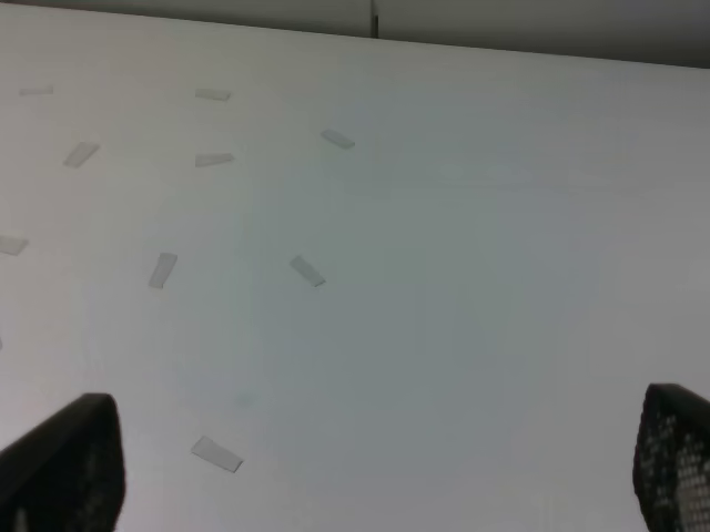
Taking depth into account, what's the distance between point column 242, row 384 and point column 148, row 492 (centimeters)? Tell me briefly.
Taking depth into account, point column 242, row 384 and point column 148, row 492 are 8 centimeters apart.
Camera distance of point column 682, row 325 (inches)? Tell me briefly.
Seen from the camera, point column 682, row 325 lies at a depth of 18 inches.
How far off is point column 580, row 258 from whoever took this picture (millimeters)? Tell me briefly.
Measured from the camera, point column 580, row 258 is 492 millimeters away.
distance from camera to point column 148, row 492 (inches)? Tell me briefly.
The z-distance from the camera to point column 148, row 492 is 15 inches.
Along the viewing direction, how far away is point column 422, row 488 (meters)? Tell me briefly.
The camera is separated from point column 422, row 488 by 0.38 meters.
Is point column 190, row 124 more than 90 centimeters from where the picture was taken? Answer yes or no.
No
